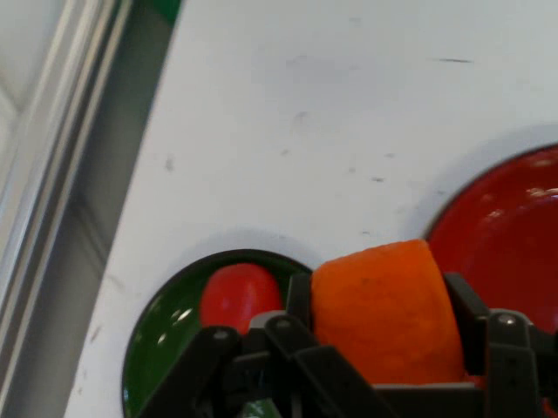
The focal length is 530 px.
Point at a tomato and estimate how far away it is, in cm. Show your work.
Location: (238, 294)
Opposite edges: (201, 298), (282, 298)
Apparent size = 282 - 201 = 81 px
Real size ≈ 6.5 cm
Depth = focal length · real size / apparent size = 530 · 6.5 / 81 = 42.5 cm
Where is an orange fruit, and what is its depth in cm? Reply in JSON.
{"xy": [384, 313], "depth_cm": 15.4}
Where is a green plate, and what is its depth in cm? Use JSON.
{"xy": [161, 335], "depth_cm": 48.6}
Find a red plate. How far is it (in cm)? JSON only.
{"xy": [506, 218], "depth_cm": 42.4}
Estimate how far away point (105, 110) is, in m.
0.651
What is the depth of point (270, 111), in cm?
52.1
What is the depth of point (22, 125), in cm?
59.8
